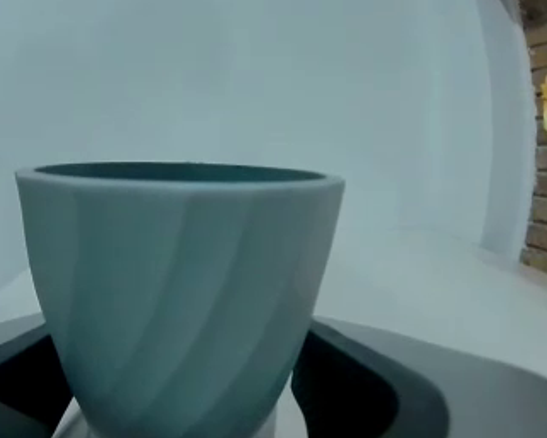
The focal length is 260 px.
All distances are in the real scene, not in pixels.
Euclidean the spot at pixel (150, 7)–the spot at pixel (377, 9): 50.3 cm
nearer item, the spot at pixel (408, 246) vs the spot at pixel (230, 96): The spot at pixel (230, 96)
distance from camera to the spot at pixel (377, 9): 49.6 cm
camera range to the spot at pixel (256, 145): 47.1 cm
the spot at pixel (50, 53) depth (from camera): 29.2 cm
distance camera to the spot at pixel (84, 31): 30.7 cm
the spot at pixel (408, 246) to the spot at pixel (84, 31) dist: 74.2 cm
